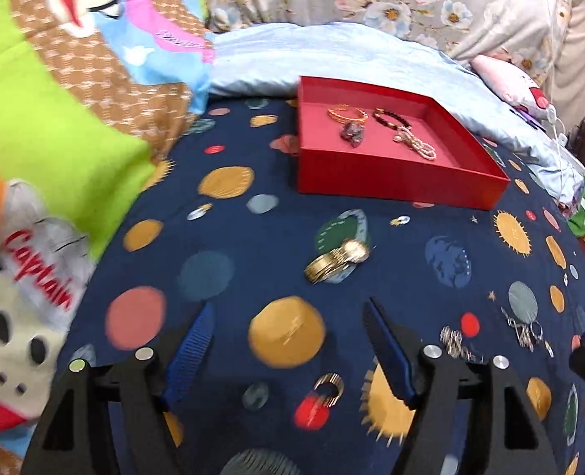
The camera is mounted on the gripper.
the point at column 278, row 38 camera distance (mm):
671
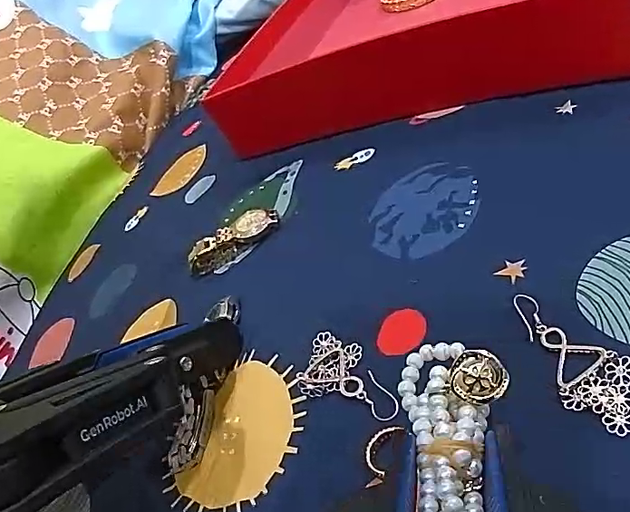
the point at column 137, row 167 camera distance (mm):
469
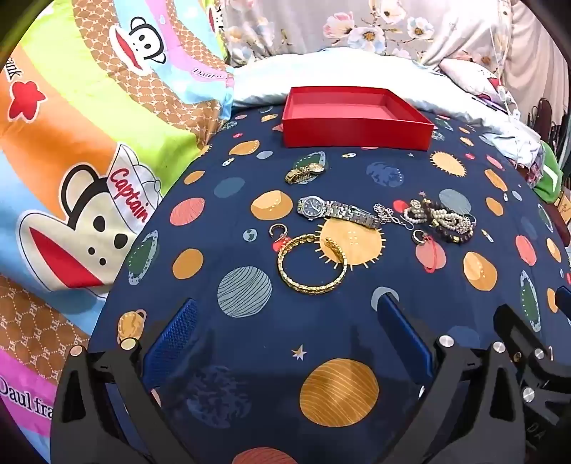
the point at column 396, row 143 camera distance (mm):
291
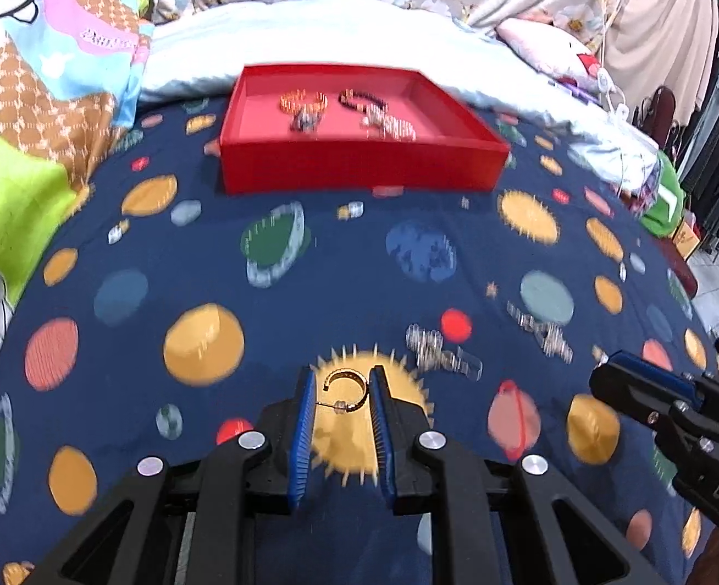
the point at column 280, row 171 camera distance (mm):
236
